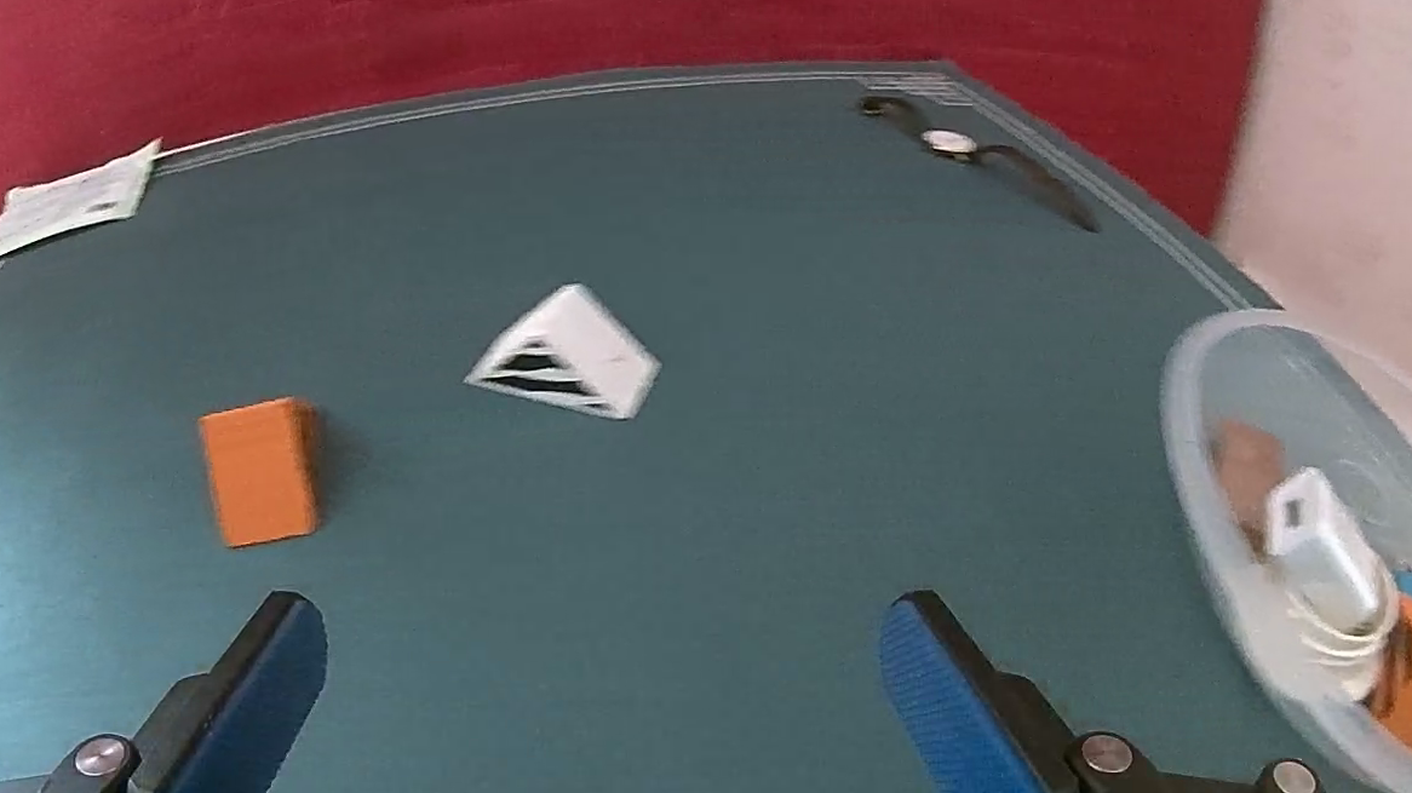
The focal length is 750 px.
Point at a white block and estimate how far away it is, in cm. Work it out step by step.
Position in the image: (567, 354)
Opposite edges: (515, 323), (608, 417)
Size in pixels = √((608 - 515)² + (417 - 323)²) = 132 px
Physical size ≈ 4.2 cm
Depth = focal length · physical size / size in pixels = 750 · 4.2 / 132 = 23.9 cm
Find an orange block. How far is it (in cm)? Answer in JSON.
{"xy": [257, 447], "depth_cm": 20.3}
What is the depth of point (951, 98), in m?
0.470
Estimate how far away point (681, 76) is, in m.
0.492
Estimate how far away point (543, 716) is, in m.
0.164
